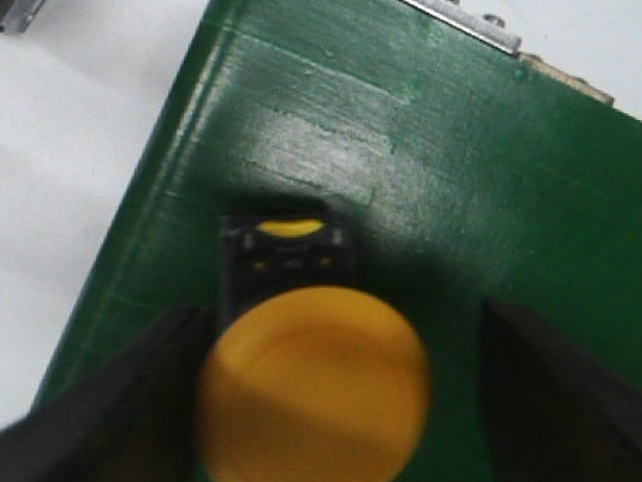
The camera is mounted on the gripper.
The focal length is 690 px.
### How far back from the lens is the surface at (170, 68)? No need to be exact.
10 inches

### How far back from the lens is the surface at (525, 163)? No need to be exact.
7 inches

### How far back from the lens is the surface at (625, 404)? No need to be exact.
3 inches

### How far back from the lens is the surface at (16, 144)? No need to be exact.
9 inches

